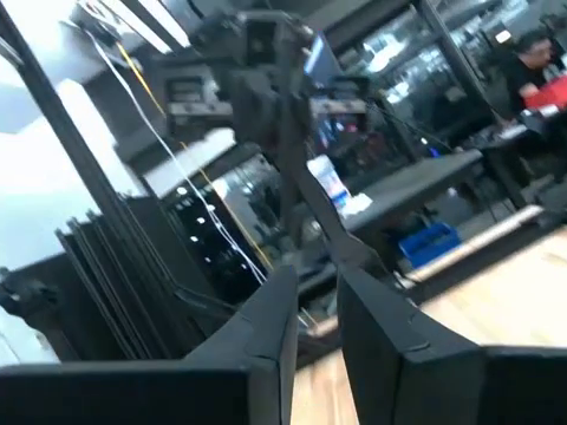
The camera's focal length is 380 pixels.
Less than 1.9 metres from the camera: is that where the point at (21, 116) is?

no

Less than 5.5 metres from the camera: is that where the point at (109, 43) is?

yes

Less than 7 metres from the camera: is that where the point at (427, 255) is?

yes

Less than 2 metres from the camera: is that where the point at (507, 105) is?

no

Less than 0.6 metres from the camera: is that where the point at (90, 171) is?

no

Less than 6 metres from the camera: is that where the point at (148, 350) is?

yes

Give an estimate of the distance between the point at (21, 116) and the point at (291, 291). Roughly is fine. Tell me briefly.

I get 4.1 metres.

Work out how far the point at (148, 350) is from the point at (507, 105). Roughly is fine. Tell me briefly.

roughly 3.4 metres

